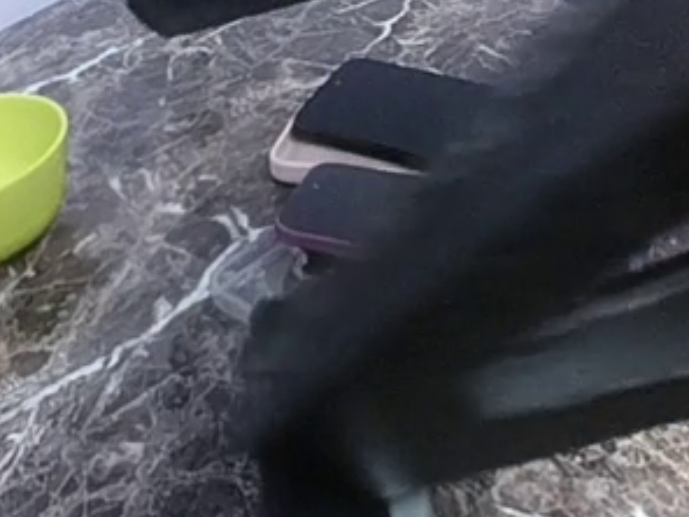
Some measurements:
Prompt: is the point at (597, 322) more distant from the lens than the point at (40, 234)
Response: no

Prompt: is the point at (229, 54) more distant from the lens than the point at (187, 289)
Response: yes

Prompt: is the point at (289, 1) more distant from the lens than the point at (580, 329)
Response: yes

